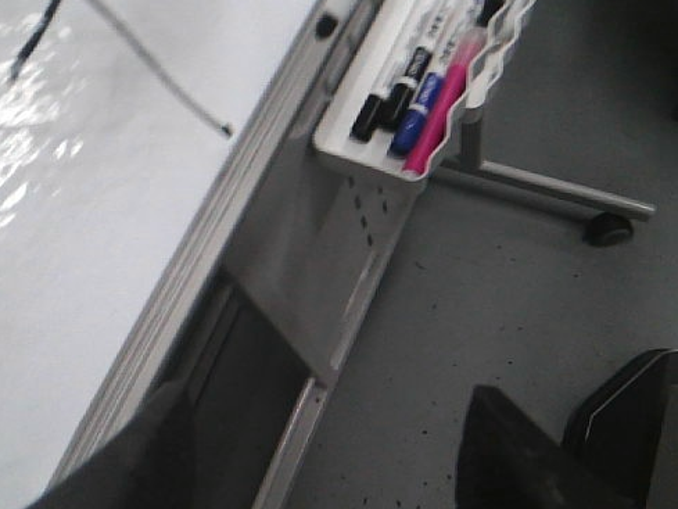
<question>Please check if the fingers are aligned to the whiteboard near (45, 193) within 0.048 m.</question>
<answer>no</answer>
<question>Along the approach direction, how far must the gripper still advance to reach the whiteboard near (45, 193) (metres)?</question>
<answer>0.154 m</answer>
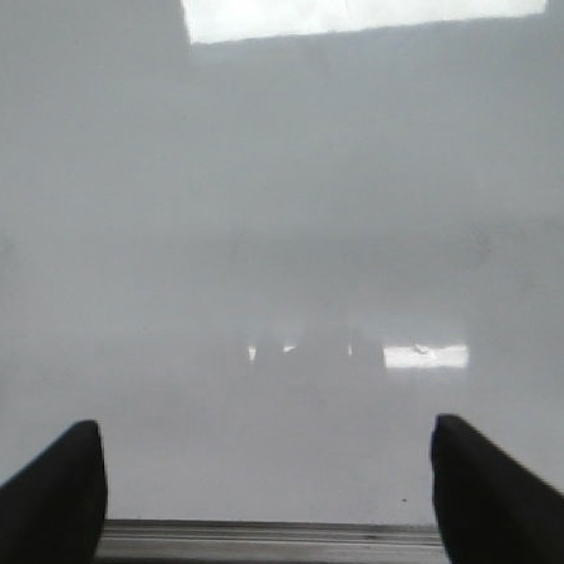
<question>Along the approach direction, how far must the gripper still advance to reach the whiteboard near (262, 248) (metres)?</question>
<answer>0.187 m</answer>
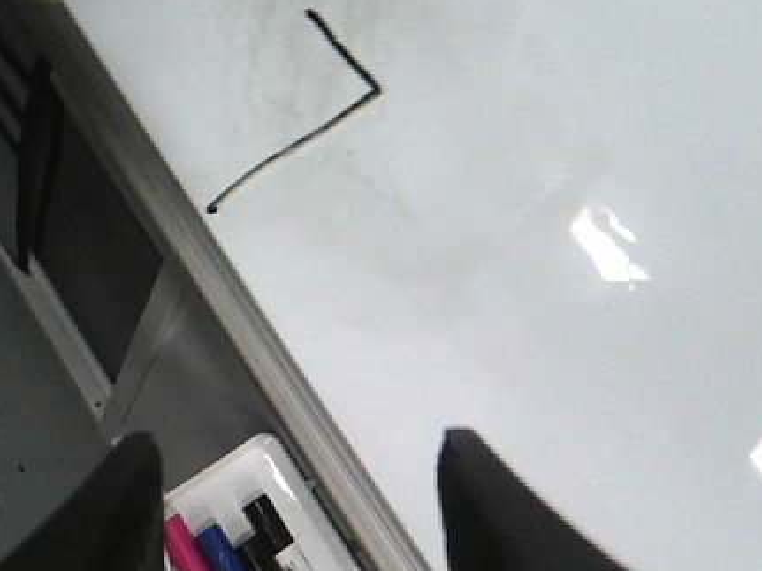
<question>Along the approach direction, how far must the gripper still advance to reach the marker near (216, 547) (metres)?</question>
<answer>0.278 m</answer>
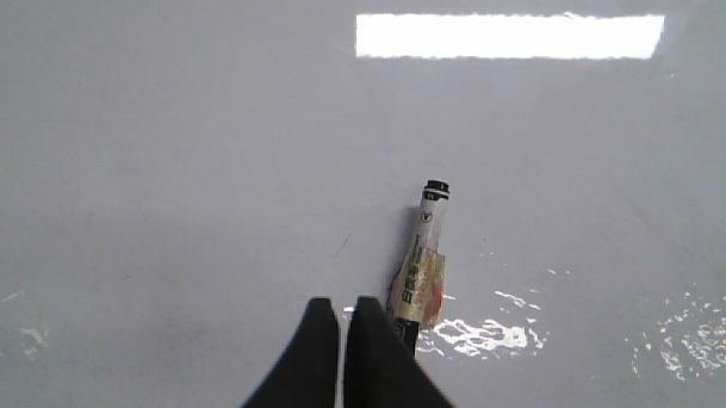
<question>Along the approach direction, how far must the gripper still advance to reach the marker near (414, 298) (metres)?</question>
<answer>0.181 m</answer>
